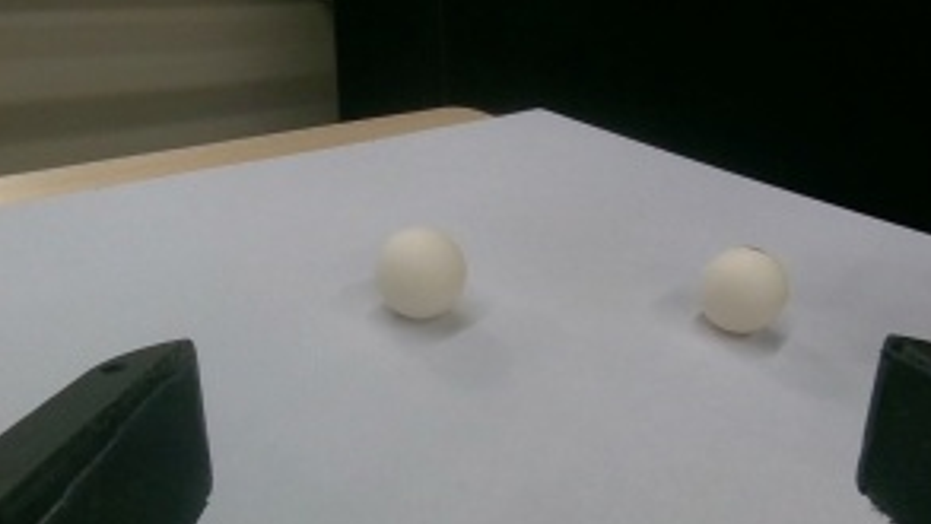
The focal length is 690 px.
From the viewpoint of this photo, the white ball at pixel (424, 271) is 287 millimeters away.
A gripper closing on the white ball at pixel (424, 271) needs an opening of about 36 millimeters.
